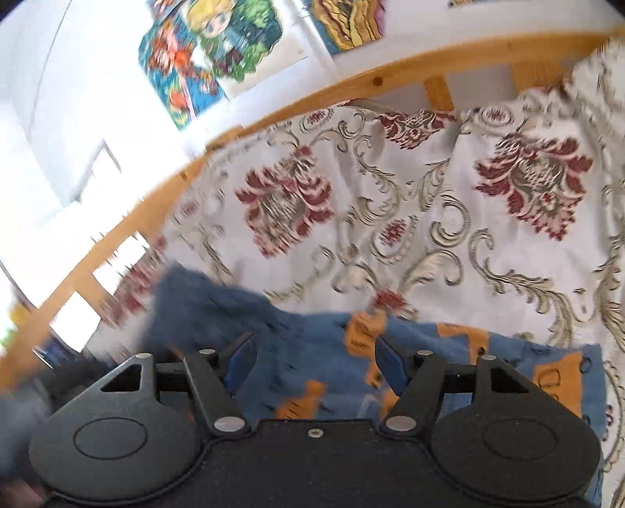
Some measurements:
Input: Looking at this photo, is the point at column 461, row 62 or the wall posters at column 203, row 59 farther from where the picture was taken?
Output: The wall posters at column 203, row 59
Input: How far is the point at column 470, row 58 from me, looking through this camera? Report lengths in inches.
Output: 14.7 inches
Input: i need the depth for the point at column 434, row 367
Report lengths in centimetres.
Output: 8.3 centimetres
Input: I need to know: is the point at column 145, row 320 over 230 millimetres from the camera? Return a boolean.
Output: True
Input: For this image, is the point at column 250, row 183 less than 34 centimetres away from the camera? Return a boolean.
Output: False
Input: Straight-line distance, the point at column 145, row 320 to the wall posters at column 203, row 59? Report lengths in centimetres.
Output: 70.2 centimetres
